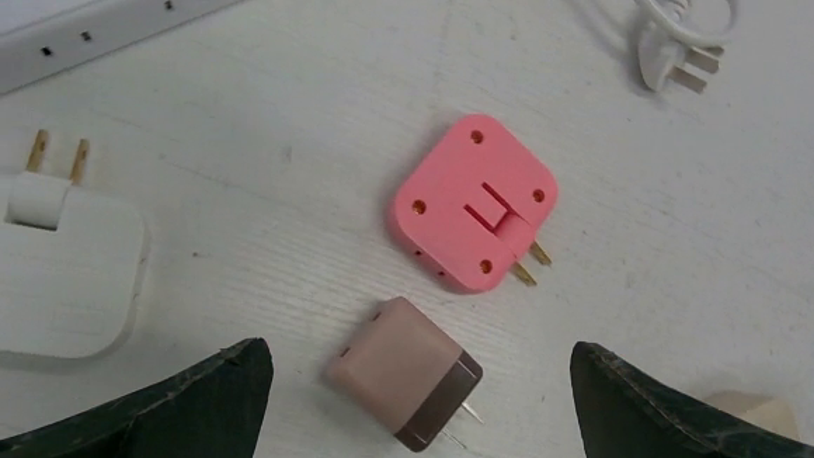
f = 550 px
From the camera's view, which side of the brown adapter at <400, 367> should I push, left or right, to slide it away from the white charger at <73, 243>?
Left
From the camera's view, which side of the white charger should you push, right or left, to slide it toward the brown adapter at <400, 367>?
Left
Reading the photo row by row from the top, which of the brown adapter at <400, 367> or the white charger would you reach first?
The white charger
